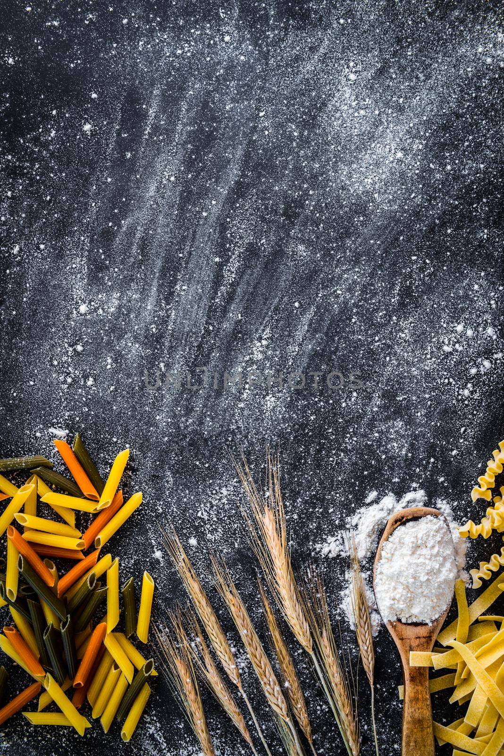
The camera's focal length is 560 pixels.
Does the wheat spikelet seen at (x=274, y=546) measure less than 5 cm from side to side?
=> Yep
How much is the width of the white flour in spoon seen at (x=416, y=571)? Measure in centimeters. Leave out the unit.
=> 4.8
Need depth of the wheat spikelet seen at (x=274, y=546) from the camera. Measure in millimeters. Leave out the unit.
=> 347
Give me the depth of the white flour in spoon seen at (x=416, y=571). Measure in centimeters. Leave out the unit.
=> 33.6
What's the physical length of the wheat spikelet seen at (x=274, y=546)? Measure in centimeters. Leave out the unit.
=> 13.3
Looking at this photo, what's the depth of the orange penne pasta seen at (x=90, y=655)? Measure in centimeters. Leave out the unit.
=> 35.2
